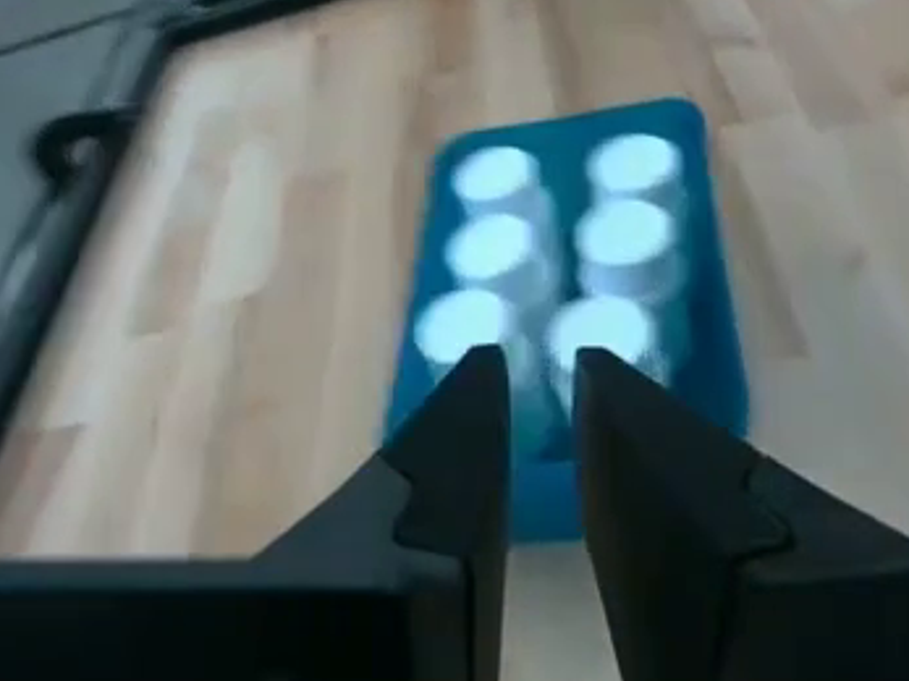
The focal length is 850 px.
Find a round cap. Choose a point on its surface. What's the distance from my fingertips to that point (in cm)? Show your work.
Where the fingertips would meet: pixel (541, 385), depth ~ 11.0 cm
Round cap: pixel (464, 320), depth ~ 32.0 cm
Forward = object depth - fingertip depth = 32.0 - 11.0 = 21.0 cm
Right of the fingertips ~ -0.9 cm
Down from the fingertips ~ 1.3 cm
Distance = sqrt(forward**2 + right**2 + down**2) = sqrt(21.0**2 + (-0.9)**2 + 1.3**2) = 21.1 cm
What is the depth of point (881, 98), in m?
0.443
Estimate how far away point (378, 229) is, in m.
0.484
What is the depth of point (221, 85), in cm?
65.6
